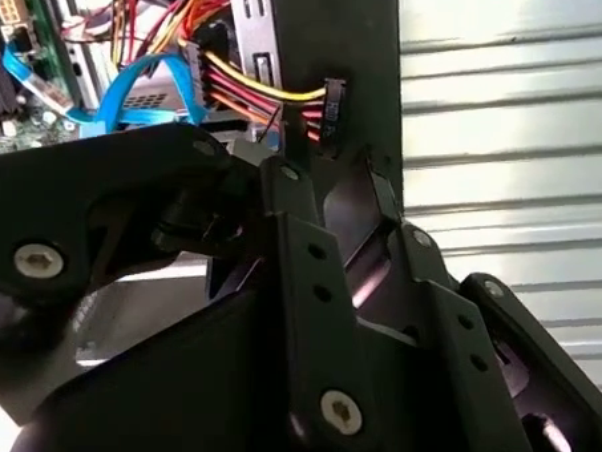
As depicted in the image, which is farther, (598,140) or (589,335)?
(589,335)

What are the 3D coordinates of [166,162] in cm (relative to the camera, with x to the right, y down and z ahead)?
(-2.6, -1.2, 9.9)

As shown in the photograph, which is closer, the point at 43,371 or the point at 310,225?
the point at 43,371

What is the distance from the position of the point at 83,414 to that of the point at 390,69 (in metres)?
0.131

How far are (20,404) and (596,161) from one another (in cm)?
38.7

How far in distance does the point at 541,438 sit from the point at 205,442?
0.223 feet

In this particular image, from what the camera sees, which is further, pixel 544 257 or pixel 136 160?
pixel 544 257

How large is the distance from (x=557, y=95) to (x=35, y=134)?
344mm

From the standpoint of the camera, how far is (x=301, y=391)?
0.066m

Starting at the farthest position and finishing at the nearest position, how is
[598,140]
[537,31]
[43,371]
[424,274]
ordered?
[598,140], [537,31], [424,274], [43,371]

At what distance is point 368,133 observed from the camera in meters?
0.169

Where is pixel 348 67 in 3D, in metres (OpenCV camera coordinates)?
(0.014, -0.048, 0.158)

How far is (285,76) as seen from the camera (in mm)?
161

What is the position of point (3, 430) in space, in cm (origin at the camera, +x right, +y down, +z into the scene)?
(-3.5, 2.4, 6.1)

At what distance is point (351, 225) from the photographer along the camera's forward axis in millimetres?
137

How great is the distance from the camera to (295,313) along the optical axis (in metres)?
0.077

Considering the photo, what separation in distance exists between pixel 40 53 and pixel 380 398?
0.319 meters

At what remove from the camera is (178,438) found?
61 millimetres

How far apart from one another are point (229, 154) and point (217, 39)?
66 mm

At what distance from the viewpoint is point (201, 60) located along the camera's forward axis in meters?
0.161

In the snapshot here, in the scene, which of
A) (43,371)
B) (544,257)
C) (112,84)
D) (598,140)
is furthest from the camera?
(544,257)

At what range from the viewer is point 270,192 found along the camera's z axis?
4.32 inches

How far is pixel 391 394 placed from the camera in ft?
0.272
